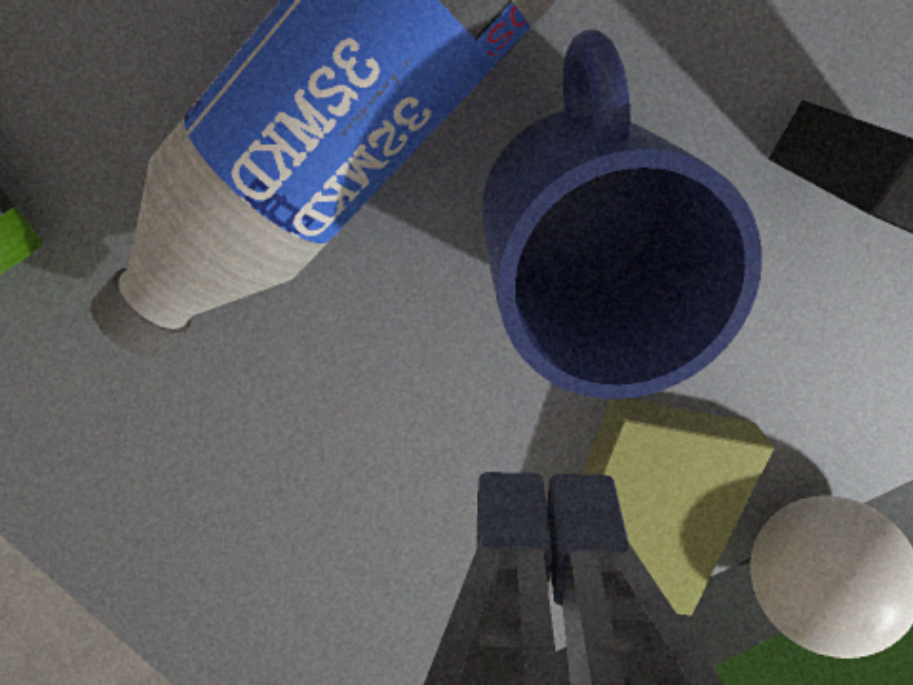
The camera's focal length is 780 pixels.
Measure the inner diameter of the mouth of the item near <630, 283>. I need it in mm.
66
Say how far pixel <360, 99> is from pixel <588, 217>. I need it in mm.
110
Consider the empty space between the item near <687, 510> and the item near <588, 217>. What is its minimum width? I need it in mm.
48
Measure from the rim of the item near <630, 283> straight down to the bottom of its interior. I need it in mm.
76
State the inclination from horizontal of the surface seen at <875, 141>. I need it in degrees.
90
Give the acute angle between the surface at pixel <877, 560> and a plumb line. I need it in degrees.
38
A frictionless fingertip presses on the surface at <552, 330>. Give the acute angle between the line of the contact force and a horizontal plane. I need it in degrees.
1
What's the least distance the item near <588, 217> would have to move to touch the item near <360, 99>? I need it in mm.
11
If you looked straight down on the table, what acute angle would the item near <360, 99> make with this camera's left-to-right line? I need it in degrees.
45
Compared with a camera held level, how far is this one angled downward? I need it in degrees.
64
